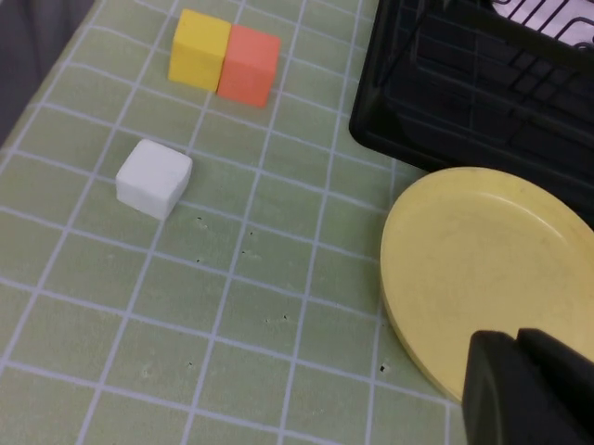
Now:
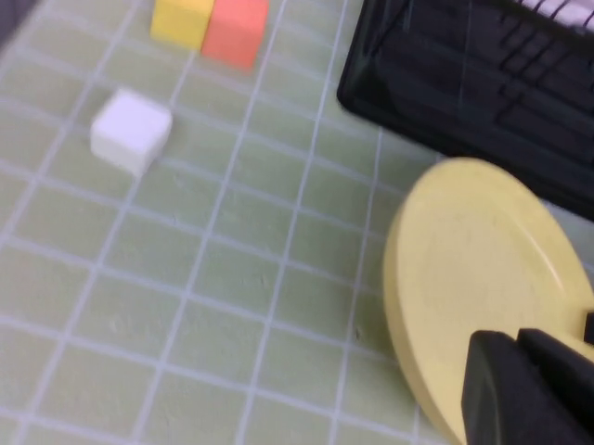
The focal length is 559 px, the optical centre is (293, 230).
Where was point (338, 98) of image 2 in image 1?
[350, 132]
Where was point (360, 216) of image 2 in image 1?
[378, 248]
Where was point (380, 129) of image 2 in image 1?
[393, 159]
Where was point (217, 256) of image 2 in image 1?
[241, 296]
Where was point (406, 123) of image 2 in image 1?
[420, 152]
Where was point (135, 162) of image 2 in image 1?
[159, 207]
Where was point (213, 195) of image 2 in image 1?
[235, 235]
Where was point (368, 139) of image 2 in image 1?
[383, 170]
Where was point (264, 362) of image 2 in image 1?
[291, 400]
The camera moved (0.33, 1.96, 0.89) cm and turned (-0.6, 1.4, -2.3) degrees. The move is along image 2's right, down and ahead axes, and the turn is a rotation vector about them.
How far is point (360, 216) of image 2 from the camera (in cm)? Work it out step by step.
Same point in image 1: (378, 248)
Lens distortion: small
With the camera's turn undone = (378, 248) rotated by (0.6, -1.4, 2.3) degrees = (363, 245)
Parallax in y = 245 - 216 = 29 px
Pixels from centre = 245 - 230 = 15 px
Depth = (focal length · move down - pixels from centre · move ahead) / parallax = (559 · 1.96 - 15 · 0.89) / 29 = (1095.64 - 13.35) / 29 = 1082.29 / 29 = 37.3 cm
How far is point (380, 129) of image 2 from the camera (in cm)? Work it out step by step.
Same point in image 1: (393, 159)
Lens distortion: small
With the camera's turn undone = (393, 159) rotated by (0.6, -1.4, 2.3) degrees = (382, 157)
Parallax in y = 157 - 129 = 28 px
Pixels from centre = 157 - 230 = -73 px
Depth = (focal length · move down - pixels from centre · move ahead) / parallax = (559 · 1.96 - (-73) · 0.89) / 28 = (1095.64 - (-64.97)) / 28 = 1160.61 / 28 = 41.5 cm
